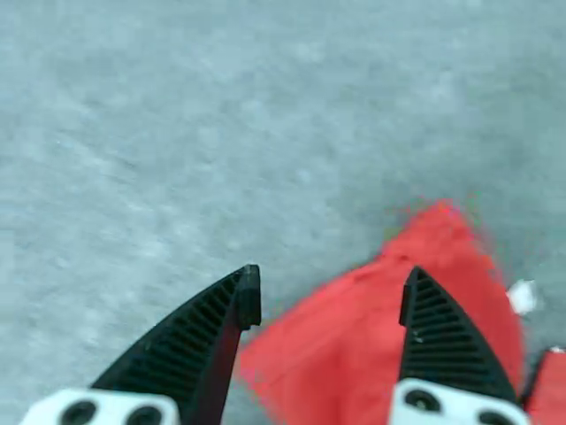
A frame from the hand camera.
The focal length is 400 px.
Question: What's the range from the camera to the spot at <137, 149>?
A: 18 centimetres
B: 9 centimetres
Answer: A

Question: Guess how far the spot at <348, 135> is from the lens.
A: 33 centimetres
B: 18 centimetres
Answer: B

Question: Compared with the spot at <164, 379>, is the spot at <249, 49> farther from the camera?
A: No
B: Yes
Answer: B

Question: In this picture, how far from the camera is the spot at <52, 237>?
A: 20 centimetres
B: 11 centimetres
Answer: A

